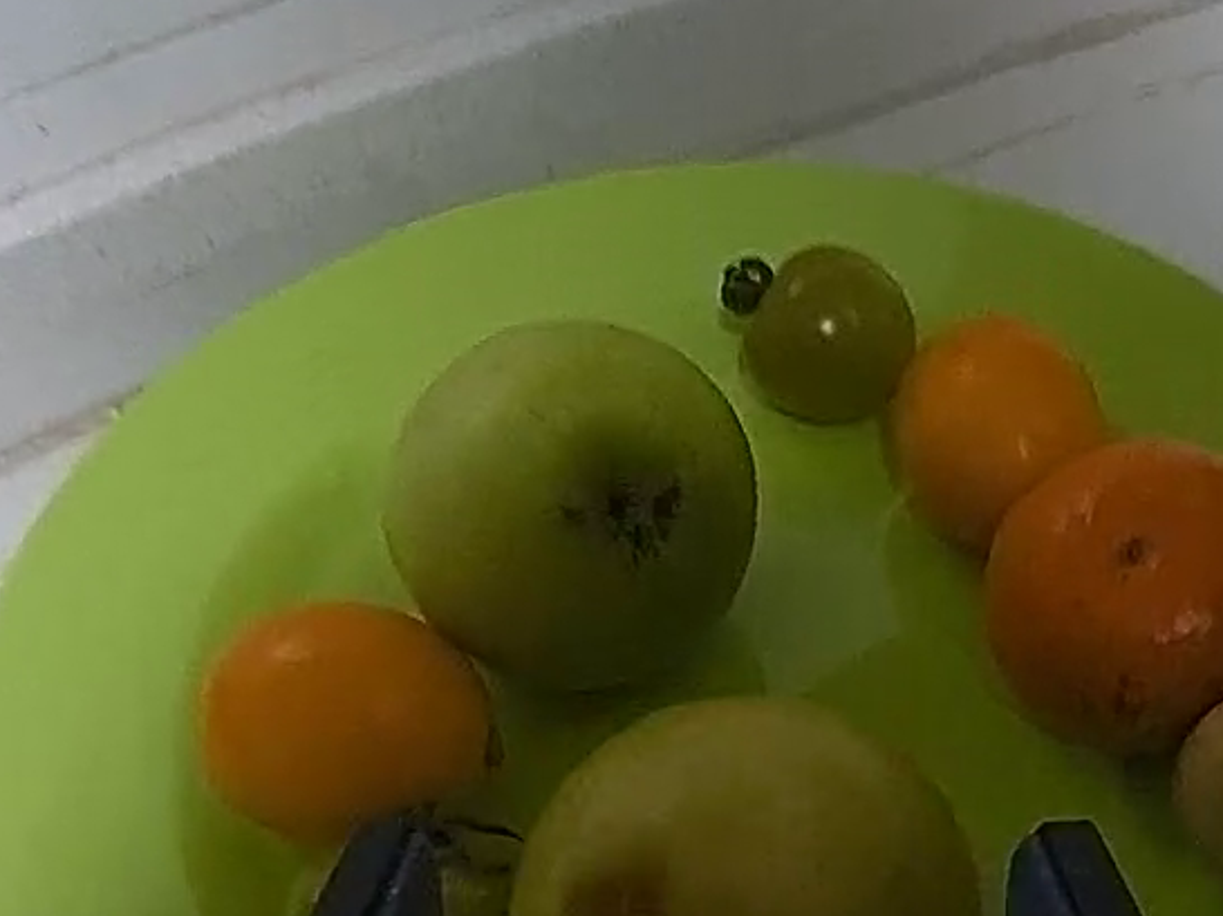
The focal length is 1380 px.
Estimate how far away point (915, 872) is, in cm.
12.4
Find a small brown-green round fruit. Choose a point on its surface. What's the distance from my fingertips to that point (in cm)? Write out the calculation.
Where the fingertips would meet: pixel (720, 861), depth ≈ 13.1 cm
Small brown-green round fruit: pixel (832, 330), depth ≈ 21.8 cm
Forward = object depth - fingertip depth = 21.8 - 13.1 = 8.7 cm
Right of the fingertips ≈ 1.8 cm
Down from the fingertips ≈ -6.2 cm
Straight-line distance = √(forward² + right² + down²) = √(8.7² + 1.8² + (-6.2)²) = 10.8 cm
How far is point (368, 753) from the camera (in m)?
0.162
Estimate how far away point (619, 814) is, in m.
0.127
